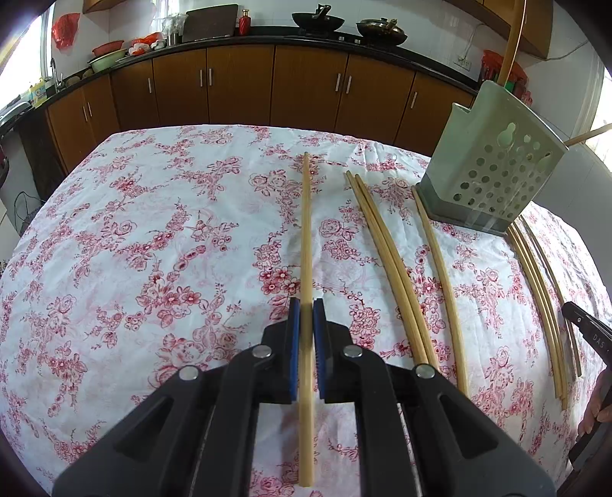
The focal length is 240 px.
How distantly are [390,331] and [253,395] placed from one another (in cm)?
9.2

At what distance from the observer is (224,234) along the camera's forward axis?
15.1 centimetres

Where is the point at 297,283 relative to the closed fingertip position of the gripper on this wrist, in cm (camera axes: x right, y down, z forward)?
(-0.4, -1.5, 0.4)

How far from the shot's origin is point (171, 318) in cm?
11.0

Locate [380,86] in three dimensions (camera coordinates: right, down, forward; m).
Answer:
(0.387, -0.840, 0.951)

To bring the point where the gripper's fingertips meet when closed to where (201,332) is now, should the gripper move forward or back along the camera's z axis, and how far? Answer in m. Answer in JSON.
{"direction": "back", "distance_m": 0.022}

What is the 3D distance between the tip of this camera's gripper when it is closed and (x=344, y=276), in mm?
33

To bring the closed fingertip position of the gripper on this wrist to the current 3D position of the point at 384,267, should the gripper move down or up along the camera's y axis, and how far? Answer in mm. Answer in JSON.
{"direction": "up", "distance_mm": 23}

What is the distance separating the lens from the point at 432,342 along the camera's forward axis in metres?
0.119

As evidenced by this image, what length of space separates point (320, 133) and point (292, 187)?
0.424 ft

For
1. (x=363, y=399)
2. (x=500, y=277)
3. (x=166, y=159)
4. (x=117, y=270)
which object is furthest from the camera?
(x=166, y=159)

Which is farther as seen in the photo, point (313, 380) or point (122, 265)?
point (122, 265)

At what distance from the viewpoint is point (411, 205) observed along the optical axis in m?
0.200

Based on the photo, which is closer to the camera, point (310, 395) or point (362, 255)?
point (310, 395)

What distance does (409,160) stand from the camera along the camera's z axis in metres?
0.260

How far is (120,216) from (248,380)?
174mm

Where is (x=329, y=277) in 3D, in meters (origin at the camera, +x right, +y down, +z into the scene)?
(0.015, 0.017, 0.140)

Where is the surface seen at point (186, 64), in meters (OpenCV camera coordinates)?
(-0.629, -0.985, 0.841)

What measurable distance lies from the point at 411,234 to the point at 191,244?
0.535 feet

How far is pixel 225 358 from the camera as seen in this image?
0.336 ft

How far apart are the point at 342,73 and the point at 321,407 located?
4.177 ft

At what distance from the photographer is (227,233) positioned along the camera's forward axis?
15.2 cm

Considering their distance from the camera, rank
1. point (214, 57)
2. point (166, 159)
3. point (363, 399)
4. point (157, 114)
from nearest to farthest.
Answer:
point (363, 399) → point (166, 159) → point (214, 57) → point (157, 114)

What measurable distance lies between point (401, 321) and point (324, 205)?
104 mm

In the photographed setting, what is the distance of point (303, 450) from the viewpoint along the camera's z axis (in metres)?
0.076

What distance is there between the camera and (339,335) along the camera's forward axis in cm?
8.5

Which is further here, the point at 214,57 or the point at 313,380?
the point at 214,57
